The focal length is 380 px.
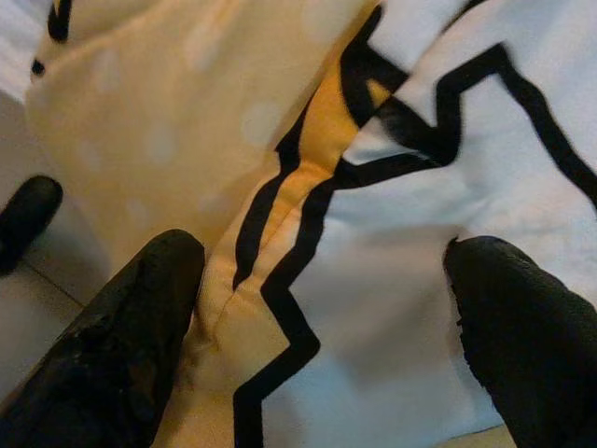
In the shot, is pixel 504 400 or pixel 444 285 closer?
pixel 504 400

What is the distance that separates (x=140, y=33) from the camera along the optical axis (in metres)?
0.103

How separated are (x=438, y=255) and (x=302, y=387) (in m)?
0.048

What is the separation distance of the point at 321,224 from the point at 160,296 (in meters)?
0.041

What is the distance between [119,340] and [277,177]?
5.7 cm

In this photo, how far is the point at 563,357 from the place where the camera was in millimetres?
61

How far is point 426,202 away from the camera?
9.7cm

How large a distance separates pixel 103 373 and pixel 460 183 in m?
0.088

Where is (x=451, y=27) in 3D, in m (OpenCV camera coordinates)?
(0.035, -0.045, 0.087)

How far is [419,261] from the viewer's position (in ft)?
0.316

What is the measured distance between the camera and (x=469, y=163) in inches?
3.73

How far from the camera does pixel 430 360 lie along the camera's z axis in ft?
0.312

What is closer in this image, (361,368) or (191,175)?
(361,368)

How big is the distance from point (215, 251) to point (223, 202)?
2.2cm

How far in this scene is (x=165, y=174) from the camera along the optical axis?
0.118m

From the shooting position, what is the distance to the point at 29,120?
5.29 inches

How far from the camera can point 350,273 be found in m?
0.092

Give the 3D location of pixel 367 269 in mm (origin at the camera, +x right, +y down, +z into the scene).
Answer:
(17, 12, 93)

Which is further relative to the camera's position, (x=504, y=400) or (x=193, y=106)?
(x=193, y=106)

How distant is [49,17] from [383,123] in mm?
102

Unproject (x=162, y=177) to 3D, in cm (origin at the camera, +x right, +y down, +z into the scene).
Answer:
(-4.3, -1.4, 11.9)
